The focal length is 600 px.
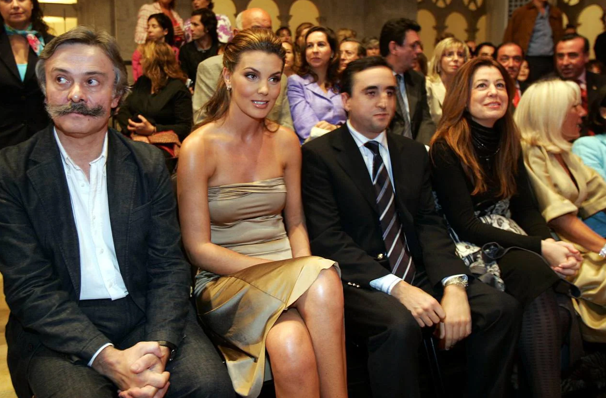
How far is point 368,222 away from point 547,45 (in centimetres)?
528

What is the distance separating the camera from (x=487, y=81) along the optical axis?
10.1ft

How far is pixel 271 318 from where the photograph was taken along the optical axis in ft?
6.90

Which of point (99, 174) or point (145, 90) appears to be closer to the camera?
point (99, 174)

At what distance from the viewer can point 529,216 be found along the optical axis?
308 cm

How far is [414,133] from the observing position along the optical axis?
4.50m

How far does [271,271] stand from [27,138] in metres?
1.92

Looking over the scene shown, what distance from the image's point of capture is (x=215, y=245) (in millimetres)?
2404

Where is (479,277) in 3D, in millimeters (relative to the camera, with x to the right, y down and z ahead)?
(802, 359, 2758)

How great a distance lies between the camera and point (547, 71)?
268 inches

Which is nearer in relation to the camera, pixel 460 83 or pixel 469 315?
pixel 469 315

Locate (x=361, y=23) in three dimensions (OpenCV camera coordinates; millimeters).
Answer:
(907, -2747, 9475)

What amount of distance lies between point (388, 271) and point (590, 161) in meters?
1.67

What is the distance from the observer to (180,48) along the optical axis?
5.68 m

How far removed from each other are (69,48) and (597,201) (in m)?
2.75

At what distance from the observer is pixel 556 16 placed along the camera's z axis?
7183mm

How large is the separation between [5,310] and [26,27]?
1640 millimetres

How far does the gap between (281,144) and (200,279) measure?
2.28 feet

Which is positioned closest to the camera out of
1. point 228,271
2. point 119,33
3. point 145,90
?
point 228,271

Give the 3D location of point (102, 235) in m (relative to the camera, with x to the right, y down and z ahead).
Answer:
(-0.69, 0.13, 2.06)

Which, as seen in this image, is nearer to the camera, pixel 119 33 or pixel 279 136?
pixel 279 136

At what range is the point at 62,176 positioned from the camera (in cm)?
202

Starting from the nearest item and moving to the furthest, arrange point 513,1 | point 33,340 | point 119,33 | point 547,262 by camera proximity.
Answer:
point 33,340 → point 547,262 → point 119,33 → point 513,1
